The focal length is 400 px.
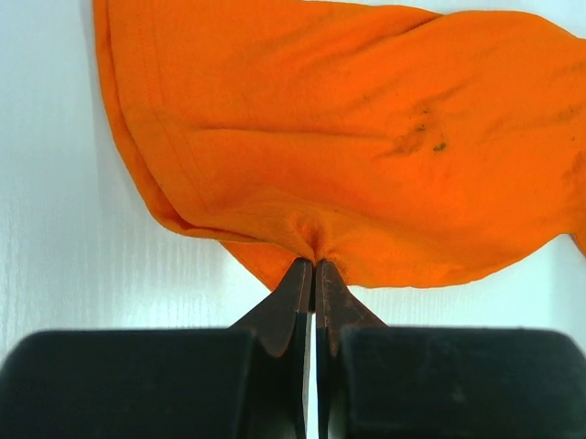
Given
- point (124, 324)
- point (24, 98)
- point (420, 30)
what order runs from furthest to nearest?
point (420, 30) > point (124, 324) > point (24, 98)

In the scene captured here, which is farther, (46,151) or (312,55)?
(312,55)

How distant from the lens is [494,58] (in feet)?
1.018

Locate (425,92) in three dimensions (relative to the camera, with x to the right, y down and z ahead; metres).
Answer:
(0.098, -0.094, 0.286)

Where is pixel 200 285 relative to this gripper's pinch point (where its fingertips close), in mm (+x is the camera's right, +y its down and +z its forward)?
(-62, 21, 90)

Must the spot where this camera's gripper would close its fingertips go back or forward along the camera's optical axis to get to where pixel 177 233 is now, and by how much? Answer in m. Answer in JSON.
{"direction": "forward", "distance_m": 0.076}

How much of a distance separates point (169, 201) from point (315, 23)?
0.145 meters

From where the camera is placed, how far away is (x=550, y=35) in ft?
1.086

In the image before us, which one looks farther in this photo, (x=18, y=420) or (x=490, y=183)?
(x=490, y=183)

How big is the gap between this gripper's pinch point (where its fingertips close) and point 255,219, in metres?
0.078

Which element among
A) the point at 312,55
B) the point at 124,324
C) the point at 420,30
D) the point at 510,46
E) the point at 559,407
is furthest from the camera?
the point at 510,46

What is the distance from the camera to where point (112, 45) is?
0.690 ft

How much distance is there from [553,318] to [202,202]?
36.1 cm

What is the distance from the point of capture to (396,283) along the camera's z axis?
11.60 inches

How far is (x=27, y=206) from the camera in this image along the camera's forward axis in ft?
0.669

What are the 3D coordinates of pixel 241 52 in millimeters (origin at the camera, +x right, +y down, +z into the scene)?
(-30, -99, 237)

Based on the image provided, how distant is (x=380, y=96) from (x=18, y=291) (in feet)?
0.791

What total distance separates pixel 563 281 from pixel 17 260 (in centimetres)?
44.6

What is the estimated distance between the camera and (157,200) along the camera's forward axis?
8.69 inches

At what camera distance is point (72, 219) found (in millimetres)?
212

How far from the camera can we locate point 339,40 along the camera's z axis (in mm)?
257

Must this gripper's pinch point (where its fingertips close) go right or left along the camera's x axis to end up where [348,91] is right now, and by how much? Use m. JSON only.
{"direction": "right", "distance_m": 0.030}

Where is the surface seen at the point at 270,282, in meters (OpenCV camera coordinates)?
(-0.014, 0.040, 0.251)

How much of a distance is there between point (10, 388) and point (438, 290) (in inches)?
12.45

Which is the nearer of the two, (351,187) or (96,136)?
(96,136)

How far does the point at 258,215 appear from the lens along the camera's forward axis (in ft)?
0.731

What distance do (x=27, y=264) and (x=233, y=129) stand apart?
5.03 inches
